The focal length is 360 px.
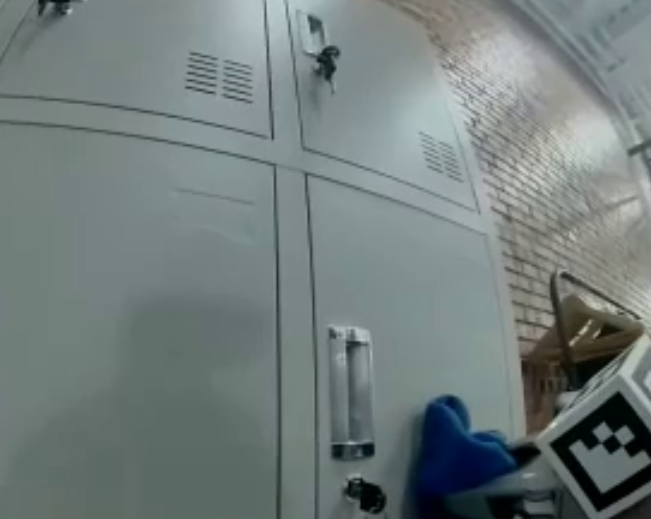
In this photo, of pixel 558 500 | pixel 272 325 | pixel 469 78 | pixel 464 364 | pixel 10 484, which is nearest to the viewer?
pixel 10 484

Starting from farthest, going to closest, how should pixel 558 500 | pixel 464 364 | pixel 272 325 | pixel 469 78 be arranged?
pixel 469 78
pixel 464 364
pixel 272 325
pixel 558 500

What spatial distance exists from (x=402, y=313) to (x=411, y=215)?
12.0 centimetres

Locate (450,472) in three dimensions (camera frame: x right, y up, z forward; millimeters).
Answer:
(106, -159, 253)

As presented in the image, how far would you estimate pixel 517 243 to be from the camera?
1.685m

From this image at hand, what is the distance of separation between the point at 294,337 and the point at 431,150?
1.124 ft

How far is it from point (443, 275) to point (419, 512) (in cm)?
24.0

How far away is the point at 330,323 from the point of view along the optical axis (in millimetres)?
296

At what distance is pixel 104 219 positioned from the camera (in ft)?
0.771

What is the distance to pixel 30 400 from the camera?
0.159 meters

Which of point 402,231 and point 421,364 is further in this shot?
point 402,231

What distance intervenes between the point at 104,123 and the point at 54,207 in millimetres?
91

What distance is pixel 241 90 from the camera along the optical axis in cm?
36.3

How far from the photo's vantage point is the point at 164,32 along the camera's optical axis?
13.93 inches

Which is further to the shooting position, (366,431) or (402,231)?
(402,231)

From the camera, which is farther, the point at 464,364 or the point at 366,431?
the point at 464,364

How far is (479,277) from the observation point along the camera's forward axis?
43.7 cm

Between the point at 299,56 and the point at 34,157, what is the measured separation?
1.063 ft

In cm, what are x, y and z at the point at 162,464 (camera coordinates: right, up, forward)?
(-10.0, -12.6, 18.4)

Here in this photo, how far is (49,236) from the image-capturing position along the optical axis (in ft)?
0.685

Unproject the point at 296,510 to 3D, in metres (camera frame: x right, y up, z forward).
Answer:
(-0.014, -0.175, 0.215)

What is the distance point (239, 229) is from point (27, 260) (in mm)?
158

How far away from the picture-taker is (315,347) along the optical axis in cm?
27.9
